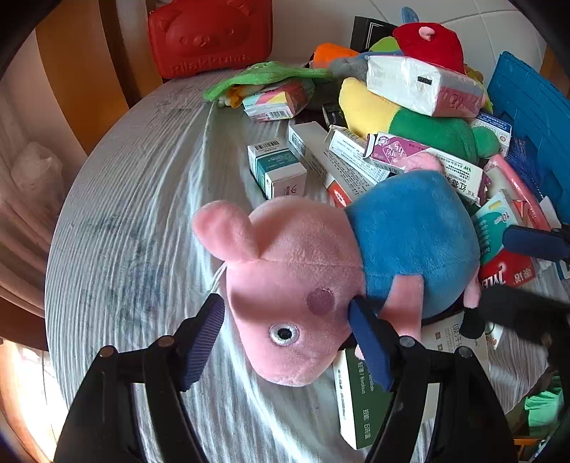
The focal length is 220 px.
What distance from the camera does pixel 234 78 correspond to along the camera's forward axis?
0.201 meters

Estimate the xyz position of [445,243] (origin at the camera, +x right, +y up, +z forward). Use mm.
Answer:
(87, -1, 95)

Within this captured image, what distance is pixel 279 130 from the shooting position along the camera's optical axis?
263mm

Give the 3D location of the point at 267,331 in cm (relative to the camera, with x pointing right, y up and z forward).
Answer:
(-0.8, -4.7, 10.5)

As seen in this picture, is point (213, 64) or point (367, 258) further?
point (213, 64)

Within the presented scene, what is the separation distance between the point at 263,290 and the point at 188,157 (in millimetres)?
214

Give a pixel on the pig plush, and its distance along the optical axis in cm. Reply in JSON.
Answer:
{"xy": [320, 271], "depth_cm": 10.1}

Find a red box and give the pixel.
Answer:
(506, 274)

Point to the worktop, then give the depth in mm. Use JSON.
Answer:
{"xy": [118, 228], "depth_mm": 190}

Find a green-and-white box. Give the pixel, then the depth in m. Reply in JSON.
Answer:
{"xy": [356, 395], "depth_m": 0.100}

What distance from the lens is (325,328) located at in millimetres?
103

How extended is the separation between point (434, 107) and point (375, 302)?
6.26 inches

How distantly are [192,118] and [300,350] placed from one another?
35.1 centimetres

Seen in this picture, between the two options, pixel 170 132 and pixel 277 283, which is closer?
pixel 277 283

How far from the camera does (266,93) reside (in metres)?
0.233

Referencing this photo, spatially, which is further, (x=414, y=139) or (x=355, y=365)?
(x=414, y=139)

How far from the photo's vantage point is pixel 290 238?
0.106m

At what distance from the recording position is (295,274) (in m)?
0.101

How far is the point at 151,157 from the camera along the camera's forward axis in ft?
0.796

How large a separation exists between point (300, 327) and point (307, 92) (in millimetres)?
289

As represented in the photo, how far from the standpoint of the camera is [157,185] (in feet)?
0.716
